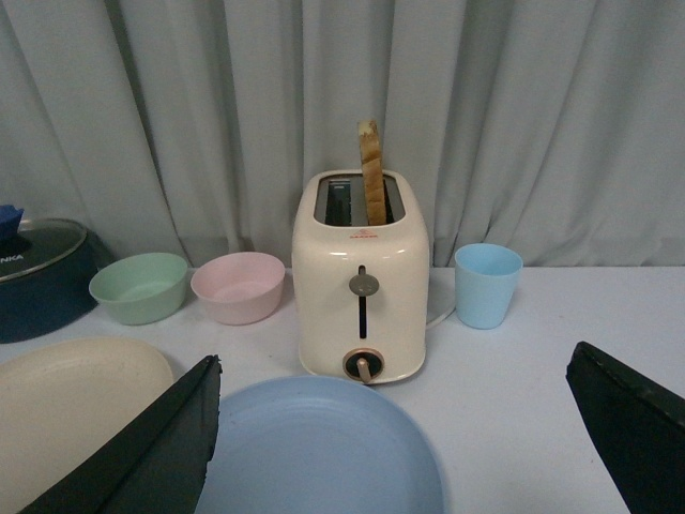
Input: Given the toaster and the blue plate at x=317, y=444, which one is farther from the end-effector's fingertips?
Output: blue plate
Input: What should the robot do to move the light blue cup at x=482, y=300 to where the toaster at x=360, y=273 is? Give the distances along the camera's left/right, up/down and forward/back. Use centimetres. Use signs: + is left and up and forward.
Output: [14.3, 3.4, -12.7]
